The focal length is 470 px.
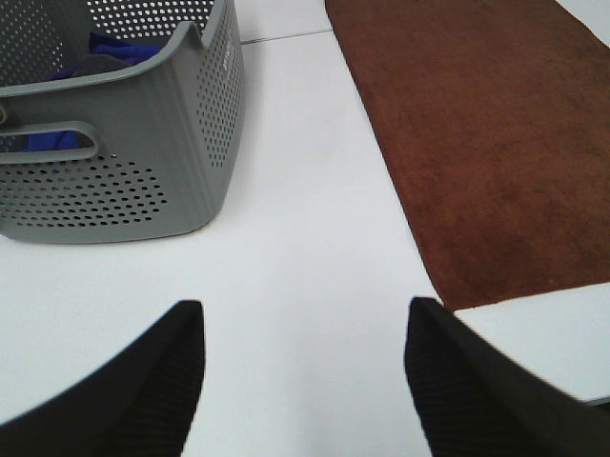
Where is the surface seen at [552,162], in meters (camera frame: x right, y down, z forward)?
(0.258, -0.047, 0.492)

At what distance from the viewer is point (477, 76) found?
600 mm

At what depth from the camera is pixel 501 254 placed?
16.63 inches

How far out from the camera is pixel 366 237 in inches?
17.61

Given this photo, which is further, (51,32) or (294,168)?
(51,32)

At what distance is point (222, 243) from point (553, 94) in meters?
0.426

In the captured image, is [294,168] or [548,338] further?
[294,168]

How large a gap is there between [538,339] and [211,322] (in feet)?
0.864

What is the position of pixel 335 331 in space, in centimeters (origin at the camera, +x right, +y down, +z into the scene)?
(2.6, 10.2, 38.7)

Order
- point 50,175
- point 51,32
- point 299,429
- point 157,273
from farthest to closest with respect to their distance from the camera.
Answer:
point 51,32 > point 157,273 > point 50,175 > point 299,429

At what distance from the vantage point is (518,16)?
687 mm

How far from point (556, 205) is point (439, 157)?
121 millimetres

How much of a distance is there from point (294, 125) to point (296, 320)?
0.258 metres

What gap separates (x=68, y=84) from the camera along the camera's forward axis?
1.019 feet

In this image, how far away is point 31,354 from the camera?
0.394 meters

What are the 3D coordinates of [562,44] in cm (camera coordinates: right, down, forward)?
(34.6, -21.8, 63.3)

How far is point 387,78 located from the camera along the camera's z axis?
24.14 inches

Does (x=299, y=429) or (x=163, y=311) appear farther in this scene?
(x=163, y=311)

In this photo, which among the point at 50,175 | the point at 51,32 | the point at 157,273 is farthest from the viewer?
the point at 51,32

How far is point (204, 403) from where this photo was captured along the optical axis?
35.7 cm

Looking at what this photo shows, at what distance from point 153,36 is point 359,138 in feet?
1.134

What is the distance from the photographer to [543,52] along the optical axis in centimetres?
62.3

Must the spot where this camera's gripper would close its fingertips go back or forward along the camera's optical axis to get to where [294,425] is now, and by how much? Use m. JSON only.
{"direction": "forward", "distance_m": 0.221}

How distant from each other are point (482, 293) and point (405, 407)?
0.119 m

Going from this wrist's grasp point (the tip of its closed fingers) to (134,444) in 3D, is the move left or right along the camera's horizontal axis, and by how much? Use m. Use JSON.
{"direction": "left", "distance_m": 0.027}

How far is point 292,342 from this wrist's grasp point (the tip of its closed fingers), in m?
0.274

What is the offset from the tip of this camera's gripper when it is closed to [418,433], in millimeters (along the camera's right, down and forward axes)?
(81, 126, 211)
